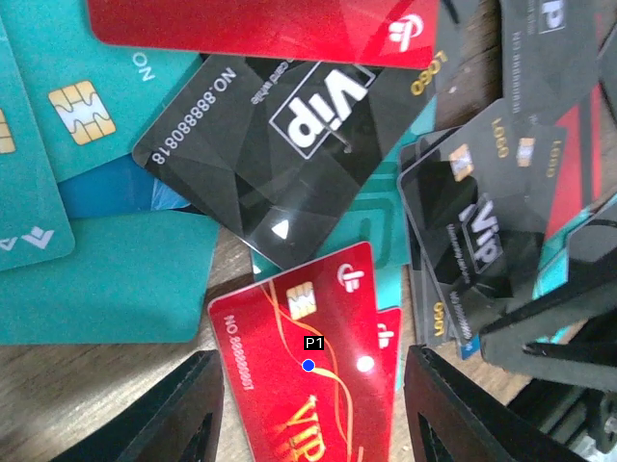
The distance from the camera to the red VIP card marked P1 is 12.3 centimetres.
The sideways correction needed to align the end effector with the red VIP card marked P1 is 0.2 centimetres to the left.
